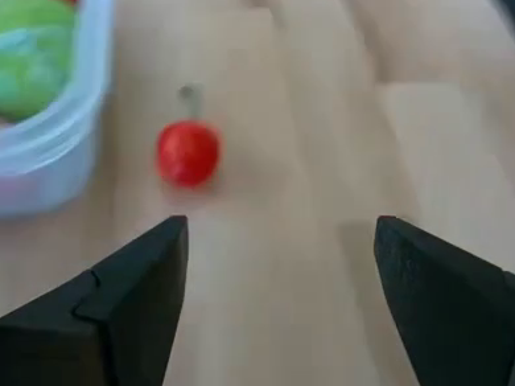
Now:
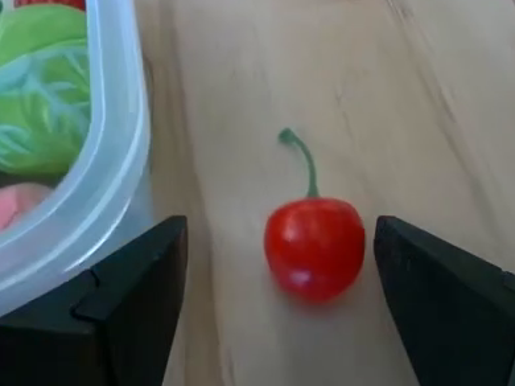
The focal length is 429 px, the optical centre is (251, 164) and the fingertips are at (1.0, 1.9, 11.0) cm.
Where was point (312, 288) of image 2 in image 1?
[181, 177]
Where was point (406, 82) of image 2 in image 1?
[271, 68]
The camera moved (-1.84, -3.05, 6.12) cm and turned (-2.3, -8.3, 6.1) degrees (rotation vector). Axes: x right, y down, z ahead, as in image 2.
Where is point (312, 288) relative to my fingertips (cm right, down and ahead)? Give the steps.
Same point in image 1: (181, 177)
Lens distortion: small
With the camera's turn undone = (181, 177) rotated by (2.3, 8.3, -6.1) degrees = (245, 164)
Parallax in y = 164 − 288 = -124 px
Pixels from centre = 164 − 164 = 0 px
Depth = (focal length × move down − pixels from centre × move ahead) / parallax = (429 × (-3.05) − 0 × 6.12) / (-124) = (-1308.45 − 0) / (-124) = -1308.45 / (-124) = 10.6 cm
Right of the camera = (x − centre x) × depth / focal length = (312 − 251) × 10.6 / 429 = 1.5 cm
Down from the camera = (y − centre y) × depth / focal length = (288 − 164) × 10.6 / 429 = 3.1 cm
Offset = (right, down, depth) − fingertips = (1.5, 3.1, 10.6) − (1.0, 1.9, 11.0) = (0.5, 1.2, -0.4) cm
Is that point where the fingertips would close? yes
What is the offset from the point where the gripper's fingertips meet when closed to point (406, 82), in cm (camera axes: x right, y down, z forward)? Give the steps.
Same point in image 1: (271, 68)
Lens distortion: small
With the camera's turn undone = (271, 68) rotated by (2.3, 8.3, -6.1) degrees = (323, 43)
Parallax in x = 323 − 406 = -83 px
Pixels from centre = 323 − 251 = 72 px
Depth = (focal length × move right − pixels from centre × move ahead) / parallax = (429 × (-1.84) − 72 × 6.12) / (-83) = (-789.36 − 440.64) / (-83) = -1230 / (-83) = 14.8 cm
Right of the camera = (x − centre x) × depth / focal length = (406 − 251) × 14.8 / 429 = 5.3 cm
Down from the camera = (y − centre y) × depth / focal length = (82 − 164) × 14.8 / 429 = -2.8 cm
Offset = (right, down, depth) − fingertips = (5.3, -2.8, 14.8) − (1.0, 1.9, 11.0) = (4.3, -4.7, 3.8) cm
Is that point where the fingertips would close? no
